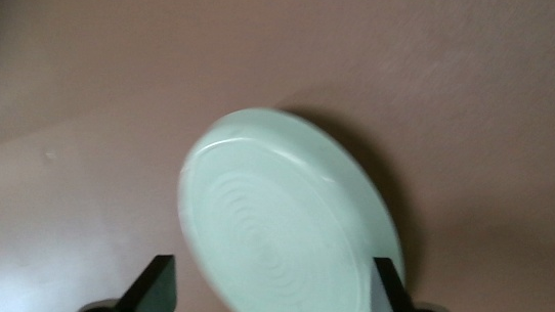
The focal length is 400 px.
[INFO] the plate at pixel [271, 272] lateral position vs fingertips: left 0.9 centimeters
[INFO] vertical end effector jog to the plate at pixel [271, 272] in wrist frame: down 5.7 centimeters
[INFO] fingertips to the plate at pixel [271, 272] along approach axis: 11.5 centimeters
